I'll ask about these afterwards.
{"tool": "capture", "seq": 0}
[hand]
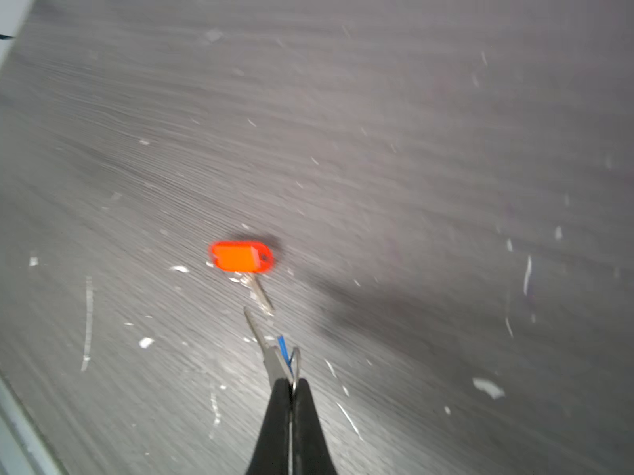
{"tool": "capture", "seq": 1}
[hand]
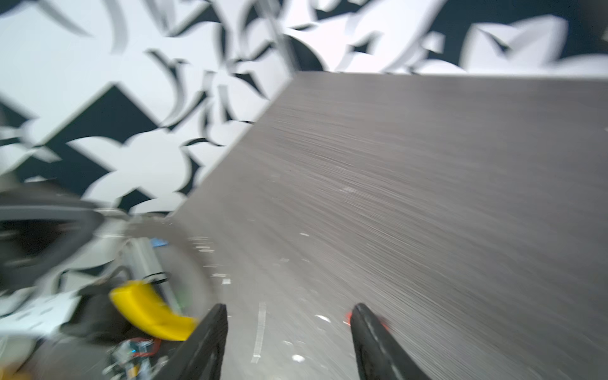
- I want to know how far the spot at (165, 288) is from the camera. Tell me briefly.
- 47.2 centimetres from the camera.
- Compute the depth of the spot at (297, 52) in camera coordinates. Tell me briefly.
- 75.2 centimetres or so.
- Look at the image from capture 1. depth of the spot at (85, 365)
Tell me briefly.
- About 45.4 centimetres from the camera.
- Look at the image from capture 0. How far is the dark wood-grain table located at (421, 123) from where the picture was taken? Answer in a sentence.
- I'd say 18.1 centimetres.
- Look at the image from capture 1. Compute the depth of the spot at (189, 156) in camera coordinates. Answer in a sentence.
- It's about 68.2 centimetres away.
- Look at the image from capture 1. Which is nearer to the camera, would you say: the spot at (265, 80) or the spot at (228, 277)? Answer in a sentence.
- I'd say the spot at (228, 277).
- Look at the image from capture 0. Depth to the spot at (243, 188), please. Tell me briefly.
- Estimated at 20.7 centimetres.
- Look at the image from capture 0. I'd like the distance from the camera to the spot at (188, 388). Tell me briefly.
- Looks like 18.2 centimetres.
